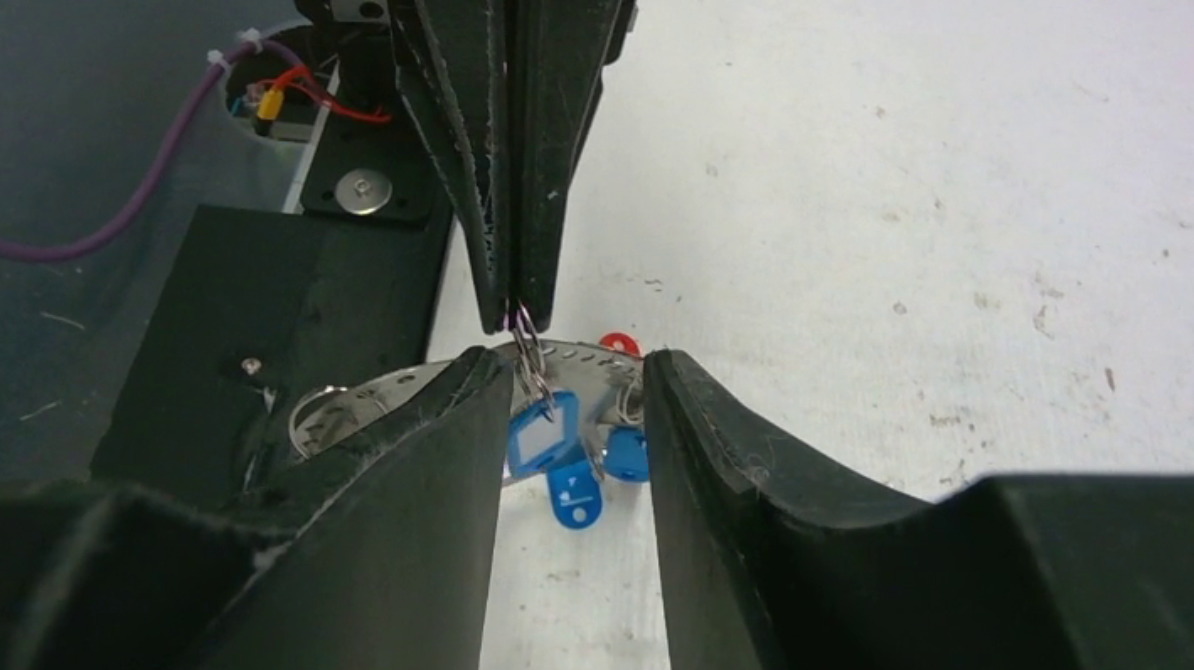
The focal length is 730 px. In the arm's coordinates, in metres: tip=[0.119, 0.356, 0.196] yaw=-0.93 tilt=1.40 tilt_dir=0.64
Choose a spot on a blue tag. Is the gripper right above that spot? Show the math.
Blue tag: pixel (576, 502)
Where the gripper would land: (559, 544)
Gap right in the picture ~ 0.007 m
Gap up in the picture ~ 0.017 m
Picture right, in the arm's axes = (cos(yaw), sin(yaw)) = (cos(-0.93), sin(-0.93)) = (0.598, -0.802)
Picture up, in the arm's axes = (-sin(yaw), cos(yaw)) = (0.802, 0.598)
Move = gap right * picture right + gap up * picture up = 0.007 * (0.598, -0.802) + 0.017 * (0.802, 0.598) = (0.018, 0.005) m
Target = tip + move = (0.119, 0.356) + (0.018, 0.005) = (0.137, 0.361) m
Distance to move = sqrt(0.018**2 + 0.005**2) = 0.019 m
Lined up (within 0.02 m)? 0.019 < 0.02, so yes
